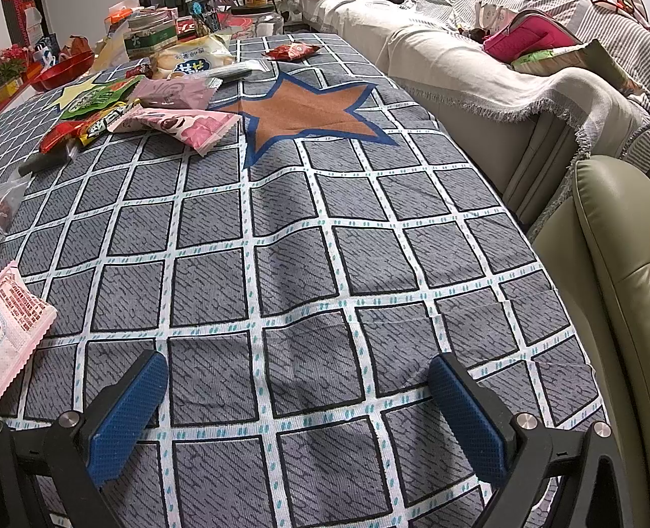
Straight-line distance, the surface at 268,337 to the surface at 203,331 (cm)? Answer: 3.2
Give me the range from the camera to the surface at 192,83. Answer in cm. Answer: 26.5
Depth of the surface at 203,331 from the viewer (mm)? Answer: 137
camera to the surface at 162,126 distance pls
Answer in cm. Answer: 21.3
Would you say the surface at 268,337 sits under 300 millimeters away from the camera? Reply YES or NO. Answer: YES
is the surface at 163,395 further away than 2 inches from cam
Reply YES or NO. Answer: YES
